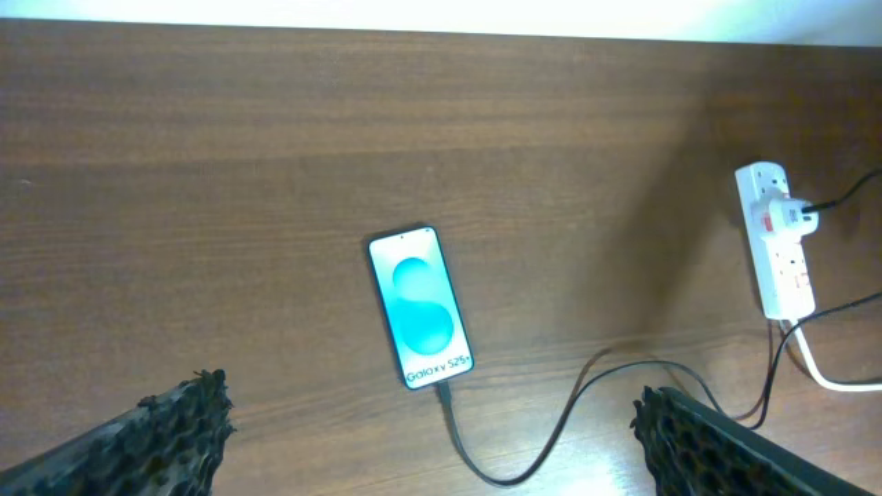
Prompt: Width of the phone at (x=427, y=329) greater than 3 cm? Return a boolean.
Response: true

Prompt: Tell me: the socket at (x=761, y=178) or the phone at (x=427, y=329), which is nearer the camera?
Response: the phone

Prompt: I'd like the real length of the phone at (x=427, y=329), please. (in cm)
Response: 15.7 cm

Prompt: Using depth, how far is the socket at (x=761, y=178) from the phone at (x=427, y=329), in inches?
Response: 19.4 in

